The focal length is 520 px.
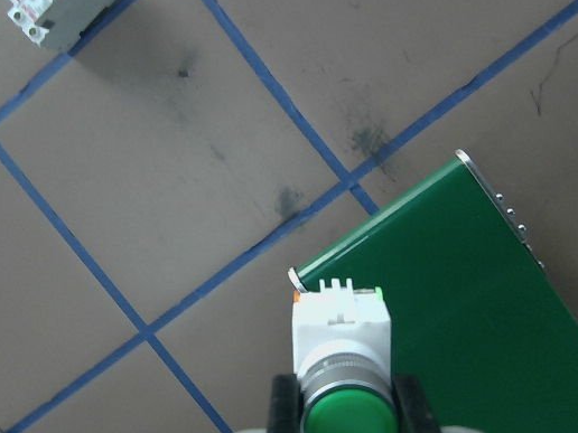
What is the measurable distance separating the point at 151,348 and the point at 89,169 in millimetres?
177

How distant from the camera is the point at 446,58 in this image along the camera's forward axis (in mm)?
429

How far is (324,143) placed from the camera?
1.477ft

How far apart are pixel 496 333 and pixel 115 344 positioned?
0.343m

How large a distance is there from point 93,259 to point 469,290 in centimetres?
33.5

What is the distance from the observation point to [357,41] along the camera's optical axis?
435mm

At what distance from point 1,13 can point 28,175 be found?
0.144m

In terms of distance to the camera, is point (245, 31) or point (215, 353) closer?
point (245, 31)

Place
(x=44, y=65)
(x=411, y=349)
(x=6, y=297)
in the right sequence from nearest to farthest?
(x=411, y=349), (x=44, y=65), (x=6, y=297)

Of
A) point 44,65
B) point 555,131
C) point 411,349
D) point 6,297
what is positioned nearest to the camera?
point 411,349

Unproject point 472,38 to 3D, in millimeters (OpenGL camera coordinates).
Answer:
(152, 148, -424)

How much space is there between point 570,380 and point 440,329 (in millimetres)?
106

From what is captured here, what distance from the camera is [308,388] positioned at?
13.8cm

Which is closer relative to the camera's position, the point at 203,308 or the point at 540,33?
the point at 540,33

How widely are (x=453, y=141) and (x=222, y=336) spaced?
0.272 meters

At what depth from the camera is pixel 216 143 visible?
0.461 meters

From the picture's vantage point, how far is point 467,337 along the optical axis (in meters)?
0.389

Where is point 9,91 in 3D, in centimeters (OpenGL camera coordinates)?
(-25.3, 11.4, -47.6)

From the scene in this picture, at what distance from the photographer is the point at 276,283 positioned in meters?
0.473

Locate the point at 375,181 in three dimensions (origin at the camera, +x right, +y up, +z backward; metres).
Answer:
(0.076, 0.030, -0.450)

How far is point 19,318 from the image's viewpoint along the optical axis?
19.95 inches

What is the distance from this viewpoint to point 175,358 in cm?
49.5
